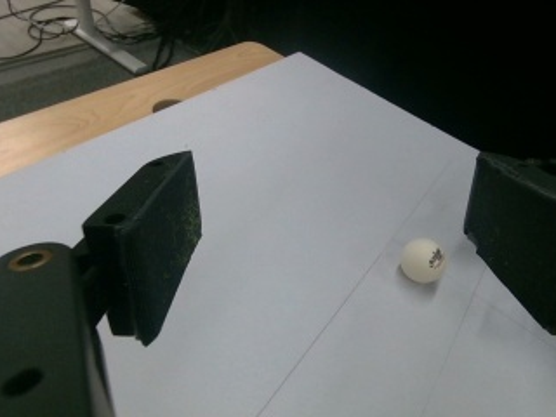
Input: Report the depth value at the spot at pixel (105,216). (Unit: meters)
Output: 0.077 m
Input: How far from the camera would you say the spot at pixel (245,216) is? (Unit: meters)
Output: 0.364 m
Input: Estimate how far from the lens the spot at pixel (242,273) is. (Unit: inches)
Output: 12.6 in
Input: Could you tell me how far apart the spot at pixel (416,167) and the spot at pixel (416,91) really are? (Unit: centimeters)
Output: 83.6 cm
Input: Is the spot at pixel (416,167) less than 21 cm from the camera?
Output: No
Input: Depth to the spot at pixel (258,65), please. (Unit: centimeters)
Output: 62.2 cm
